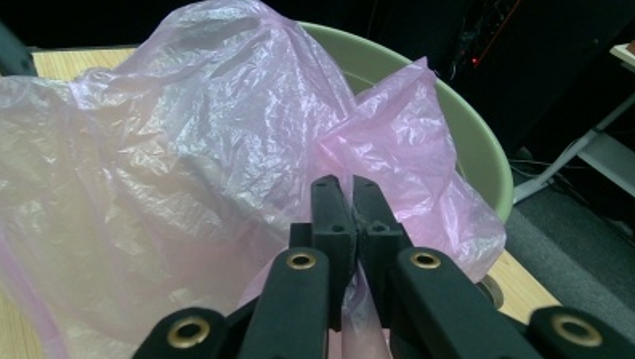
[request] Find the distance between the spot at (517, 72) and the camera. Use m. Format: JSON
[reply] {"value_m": 1.65}
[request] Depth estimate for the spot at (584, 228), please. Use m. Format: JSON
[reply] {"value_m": 1.69}
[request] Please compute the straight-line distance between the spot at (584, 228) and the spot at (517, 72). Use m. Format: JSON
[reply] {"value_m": 0.81}
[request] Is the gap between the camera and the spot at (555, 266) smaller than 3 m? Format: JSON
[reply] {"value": true}
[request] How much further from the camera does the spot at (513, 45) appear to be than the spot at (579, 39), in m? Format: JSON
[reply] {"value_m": 0.32}
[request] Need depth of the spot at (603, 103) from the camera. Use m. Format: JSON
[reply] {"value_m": 1.51}
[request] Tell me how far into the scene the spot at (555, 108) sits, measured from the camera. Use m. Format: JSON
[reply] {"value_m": 1.52}
